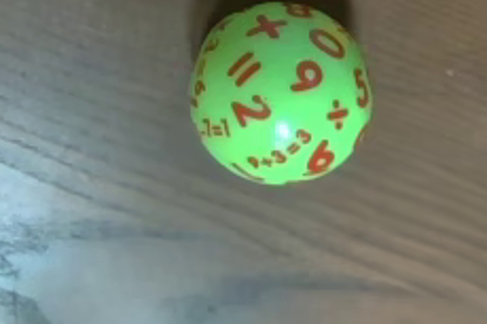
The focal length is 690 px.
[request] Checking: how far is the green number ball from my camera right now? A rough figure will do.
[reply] 22 cm.
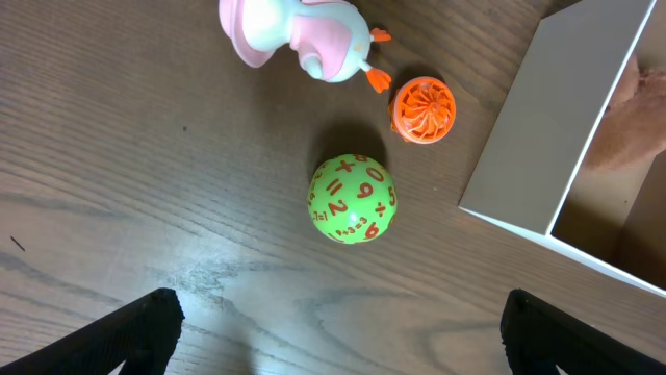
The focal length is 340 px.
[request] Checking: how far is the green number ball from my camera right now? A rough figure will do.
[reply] 22 cm.
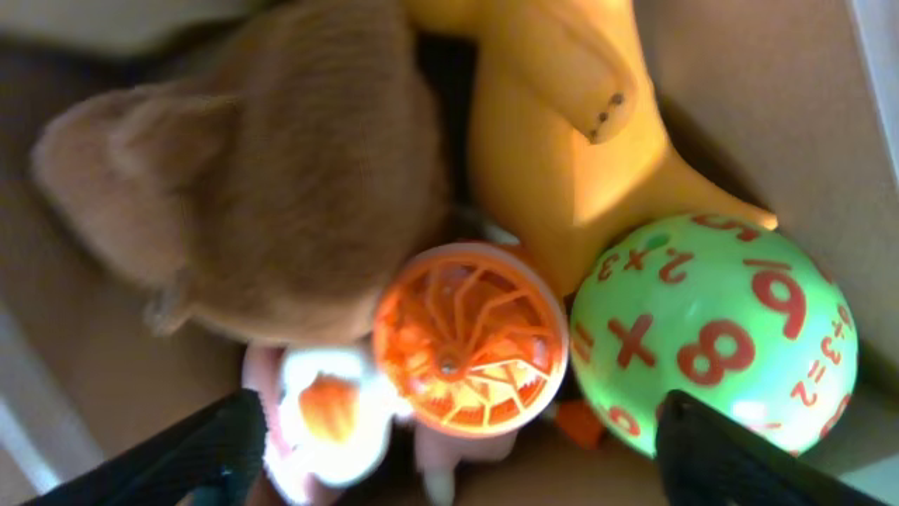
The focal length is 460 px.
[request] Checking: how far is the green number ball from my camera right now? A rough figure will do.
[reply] 9 cm.
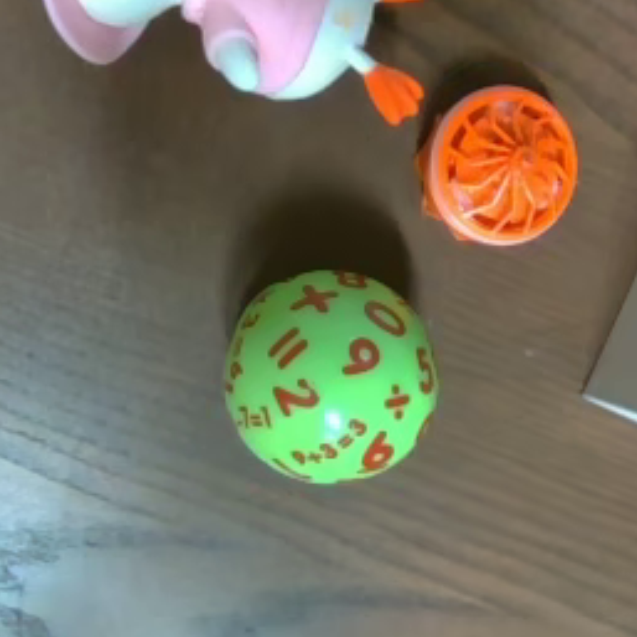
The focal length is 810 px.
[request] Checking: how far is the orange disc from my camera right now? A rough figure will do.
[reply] 26 cm.
